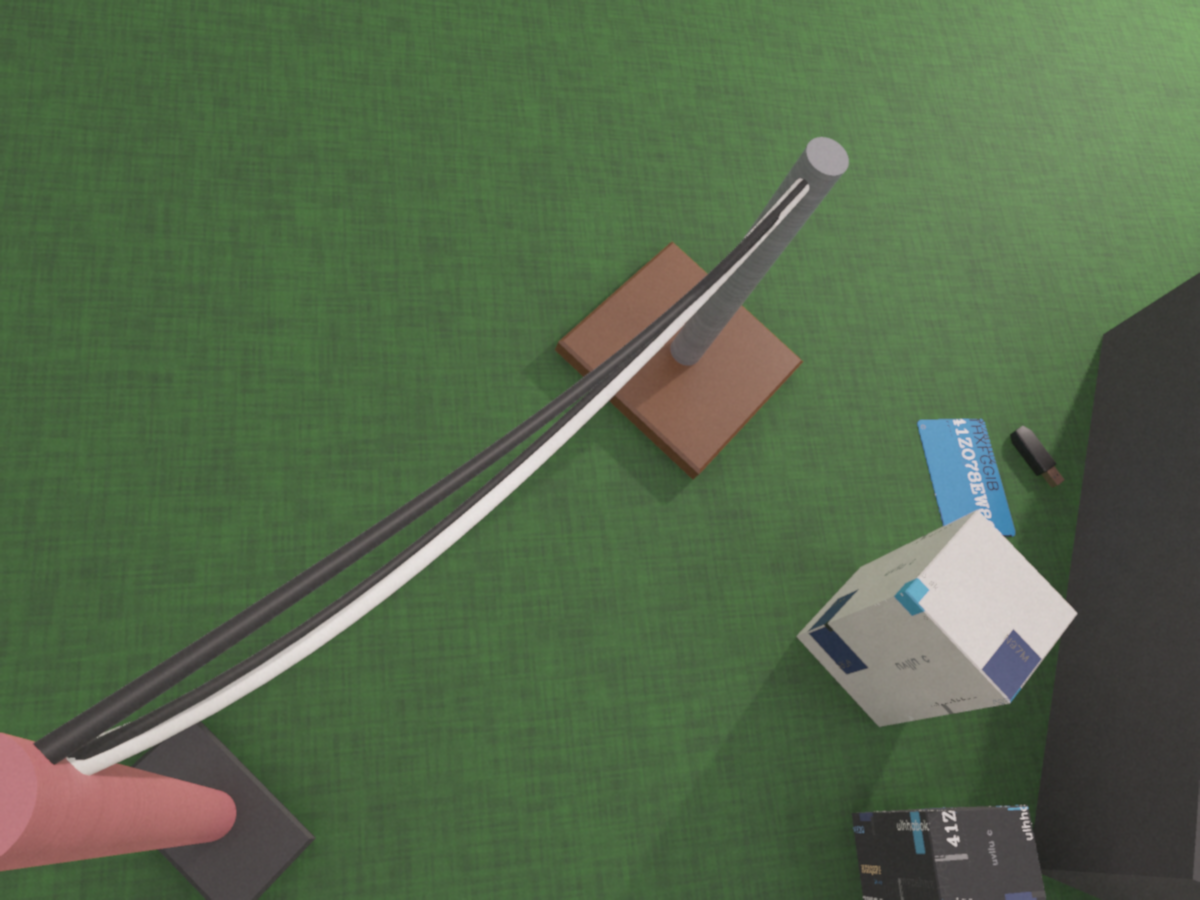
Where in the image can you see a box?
(939, 625)

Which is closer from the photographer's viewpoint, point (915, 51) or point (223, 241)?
point (223, 241)

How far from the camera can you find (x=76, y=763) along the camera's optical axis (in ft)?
0.614

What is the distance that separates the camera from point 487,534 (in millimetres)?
550

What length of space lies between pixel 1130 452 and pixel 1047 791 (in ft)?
0.756

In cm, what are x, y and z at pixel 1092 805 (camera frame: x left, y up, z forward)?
(-27.7, -20.0, 53.1)

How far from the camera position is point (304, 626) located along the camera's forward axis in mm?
282

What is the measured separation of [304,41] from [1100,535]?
0.629m

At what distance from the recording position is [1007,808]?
1.592 feet

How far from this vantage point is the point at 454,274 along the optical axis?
0.606 meters

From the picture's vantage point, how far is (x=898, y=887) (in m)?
0.494

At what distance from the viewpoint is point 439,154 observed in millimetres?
636

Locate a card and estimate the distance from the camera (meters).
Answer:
[964, 471], 0.648 meters

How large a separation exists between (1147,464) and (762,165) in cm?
33.4

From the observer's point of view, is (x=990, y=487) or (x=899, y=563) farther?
(x=990, y=487)

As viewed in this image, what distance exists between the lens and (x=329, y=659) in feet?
1.652

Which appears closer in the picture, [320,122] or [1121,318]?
[320,122]

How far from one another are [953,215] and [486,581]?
1.534ft

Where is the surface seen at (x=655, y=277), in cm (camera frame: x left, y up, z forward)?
(-3.7, 11.4, 62.5)
